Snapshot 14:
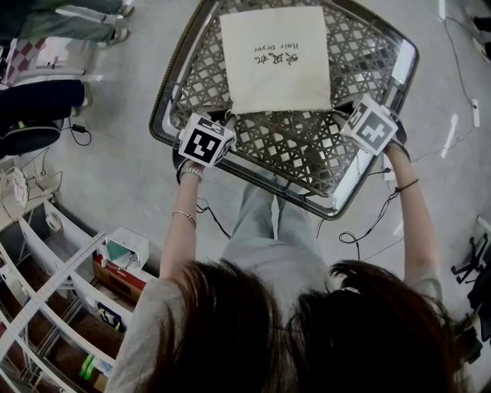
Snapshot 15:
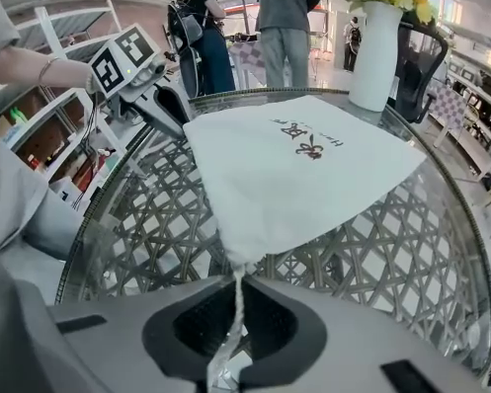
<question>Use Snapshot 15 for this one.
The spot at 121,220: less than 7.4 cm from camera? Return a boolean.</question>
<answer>false</answer>
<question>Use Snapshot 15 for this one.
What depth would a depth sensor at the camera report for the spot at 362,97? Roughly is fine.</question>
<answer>about 25 cm</answer>
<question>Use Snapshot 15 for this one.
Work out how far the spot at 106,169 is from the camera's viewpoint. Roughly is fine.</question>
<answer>about 111 cm</answer>
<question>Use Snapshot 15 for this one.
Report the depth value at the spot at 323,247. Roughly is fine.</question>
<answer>about 14 cm</answer>
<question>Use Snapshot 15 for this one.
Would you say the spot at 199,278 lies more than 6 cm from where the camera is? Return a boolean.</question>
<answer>true</answer>
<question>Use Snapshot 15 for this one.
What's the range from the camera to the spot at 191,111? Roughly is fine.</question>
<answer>about 25 cm</answer>
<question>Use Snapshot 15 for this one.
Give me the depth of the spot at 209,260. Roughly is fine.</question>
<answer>about 14 cm</answer>
